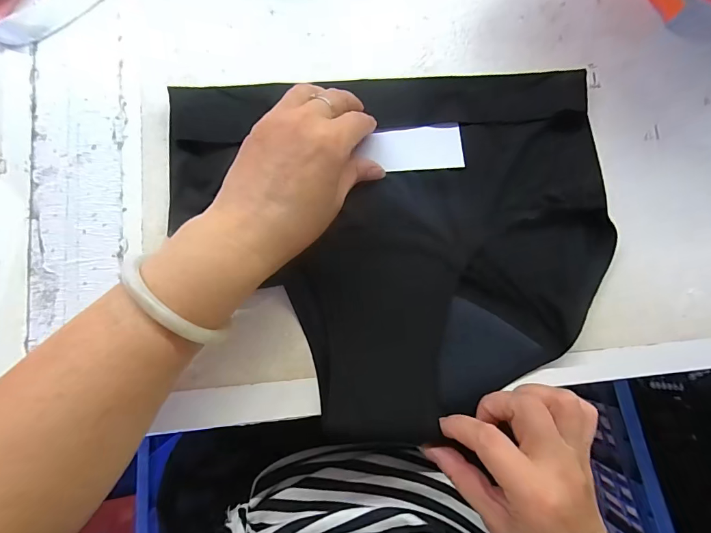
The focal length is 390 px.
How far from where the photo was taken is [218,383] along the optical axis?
0.283m

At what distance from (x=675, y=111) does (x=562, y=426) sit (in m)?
0.290

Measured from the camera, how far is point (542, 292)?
299mm

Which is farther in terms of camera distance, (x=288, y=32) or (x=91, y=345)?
(x=288, y=32)

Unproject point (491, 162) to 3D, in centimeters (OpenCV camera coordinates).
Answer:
(11.0, -8.4, 31.5)

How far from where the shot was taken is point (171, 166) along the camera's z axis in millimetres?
298

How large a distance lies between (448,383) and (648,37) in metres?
0.346

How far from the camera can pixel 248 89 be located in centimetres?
31.2

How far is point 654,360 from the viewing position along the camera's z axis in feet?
1.002

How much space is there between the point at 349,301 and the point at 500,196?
0.481ft

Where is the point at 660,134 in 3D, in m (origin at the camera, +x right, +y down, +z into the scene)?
(0.260, -0.113, 0.334)

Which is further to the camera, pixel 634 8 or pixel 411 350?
pixel 634 8

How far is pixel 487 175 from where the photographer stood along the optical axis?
1.027ft

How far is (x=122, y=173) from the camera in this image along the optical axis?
300mm

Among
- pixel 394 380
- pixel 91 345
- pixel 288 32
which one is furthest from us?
pixel 288 32

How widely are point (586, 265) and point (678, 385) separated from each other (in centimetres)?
79.2

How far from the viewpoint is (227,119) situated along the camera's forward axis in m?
0.307

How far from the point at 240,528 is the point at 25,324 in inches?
8.82

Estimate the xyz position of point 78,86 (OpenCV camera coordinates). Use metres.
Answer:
(-0.217, -0.141, 0.305)

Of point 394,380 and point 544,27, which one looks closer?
point 394,380

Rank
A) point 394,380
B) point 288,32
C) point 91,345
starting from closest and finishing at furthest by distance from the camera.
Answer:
1. point 91,345
2. point 394,380
3. point 288,32

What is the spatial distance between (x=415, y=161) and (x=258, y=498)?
31.4cm

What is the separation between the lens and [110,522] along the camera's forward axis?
35.31 inches
